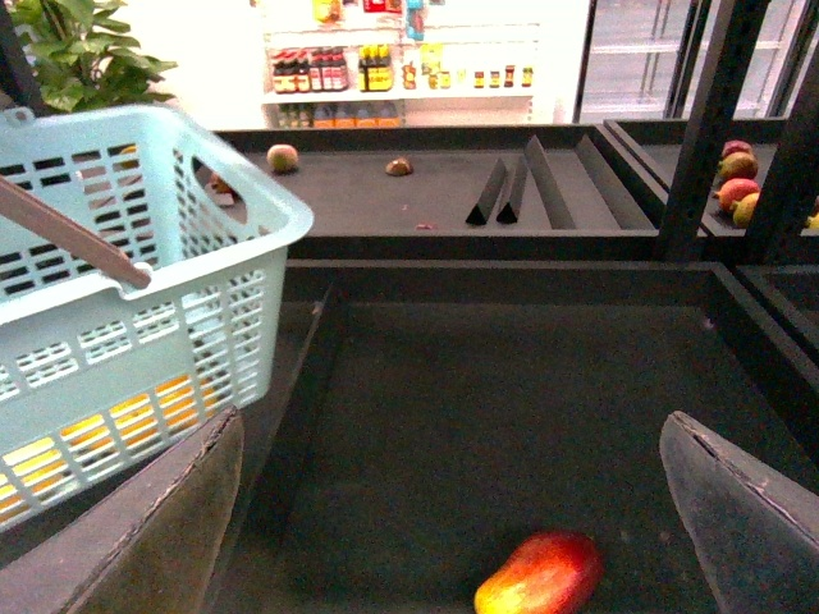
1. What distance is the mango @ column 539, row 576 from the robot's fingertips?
The straight-line distance between the gripper tips and the mango @ column 539, row 576 is 386 mm.
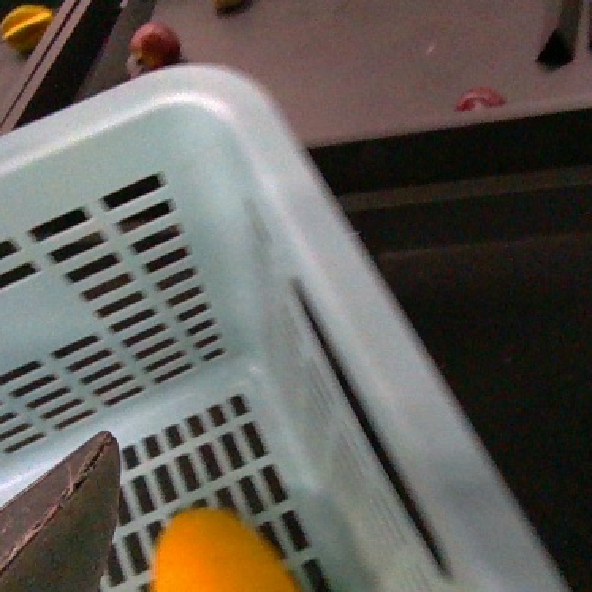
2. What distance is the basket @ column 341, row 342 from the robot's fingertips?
The straight-line distance between the gripper tips and the basket @ column 341, row 342 is 75 mm.
